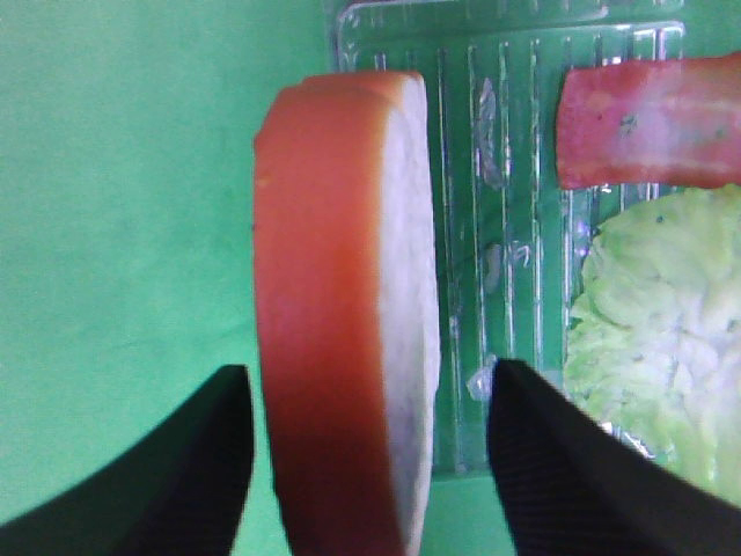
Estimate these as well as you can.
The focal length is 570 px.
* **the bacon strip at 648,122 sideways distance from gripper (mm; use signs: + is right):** 103
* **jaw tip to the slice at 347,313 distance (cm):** 5
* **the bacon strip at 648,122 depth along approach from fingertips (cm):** 11
